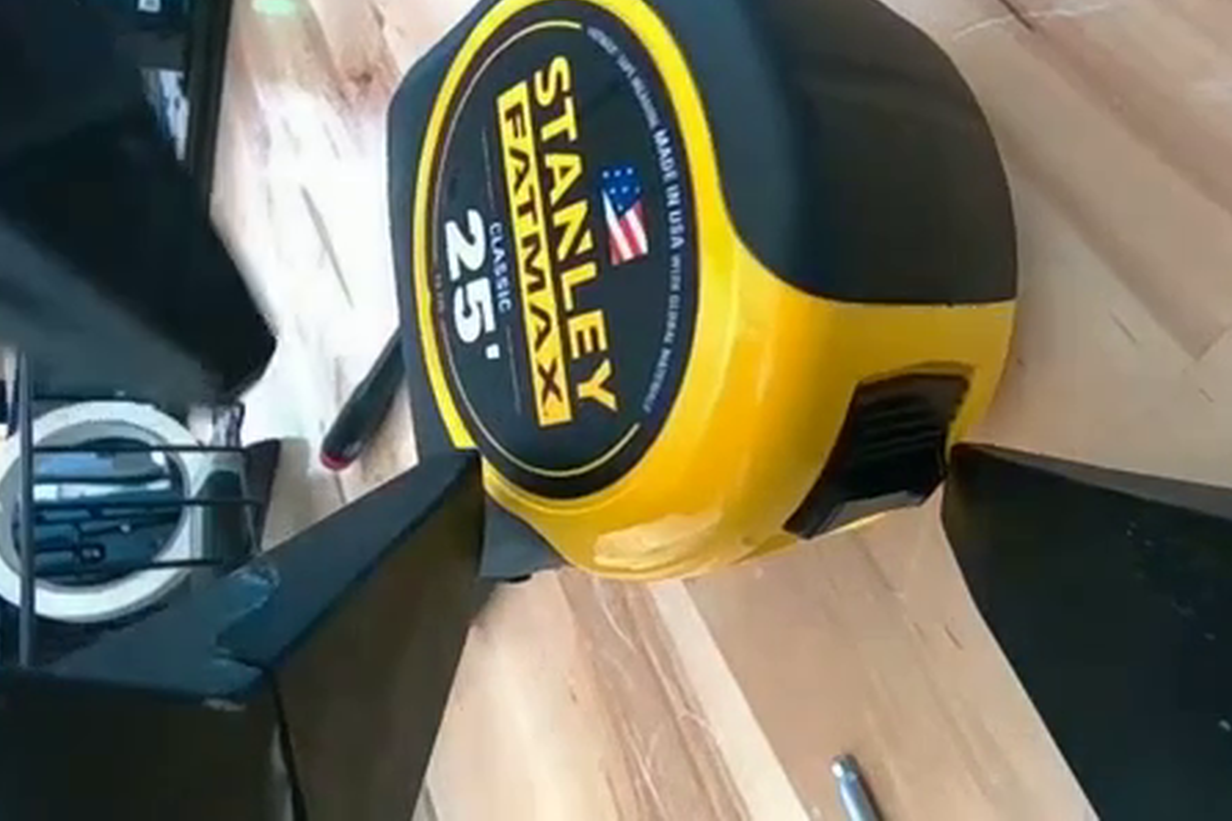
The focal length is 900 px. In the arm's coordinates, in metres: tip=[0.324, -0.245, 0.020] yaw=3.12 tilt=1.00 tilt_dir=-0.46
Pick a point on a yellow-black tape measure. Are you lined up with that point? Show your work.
Yellow-black tape measure: pixel (671, 243)
Going straight down, the gripper lands at: (732, 489)
Offset right in the picture: about 0.012 m (as if seen from straight overhead; perspective puts the point's pixel left of the landing spot)
Offset up in the picture: about 0.027 m
Picture right, in the arm's axes = (cos(yaw), sin(yaw)) = (cos(3.12), sin(3.12)) = (-1.000, 0.022)
Picture up, in the arm's axes = (-sin(yaw), cos(yaw)) = (-0.022, -1.000)
Move = offset right * picture right + offset up * picture up = 0.012 * (-1.000, 0.022) + 0.027 * (-0.022, -1.000) = (-0.013, -0.027) m
Target = tip + move = (0.324, -0.245) + (-0.013, -0.027) = (0.311, -0.272) m
Distance to move = sqrt((-0.013)^2 + (-0.027)^2) = 0.030 m
Lined up (within 0.02 m)? 0.030 >= 0.02, so no
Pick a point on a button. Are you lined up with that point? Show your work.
Button: pixel (886, 442)
Going straight down, the gripper lands at: (732, 489)
Offset right in the picture: about 0.021 m
Offset up in the picture: about 0.007 m
Picture right, in the arm's axes = (cos(yaw), sin(yaw)) = (cos(3.12), sin(3.12)) = (-1.000, 0.022)
Picture up, in the arm's axes = (-sin(yaw), cos(yaw)) = (-0.022, -1.000)
Move = offset right * picture right + offset up * picture up = 0.021 * (-1.000, 0.022) + 0.007 * (-0.022, -1.000) = (-0.021, -0.007) m
Target = tip + move = (0.324, -0.245) + (-0.021, -0.007) = (0.303, -0.252) m
Distance to move = sqrt((-0.021)^2 + (-0.007)^2) = 0.022 m
Lined up (within 0.02 m)? 0.022 >= 0.02, so no
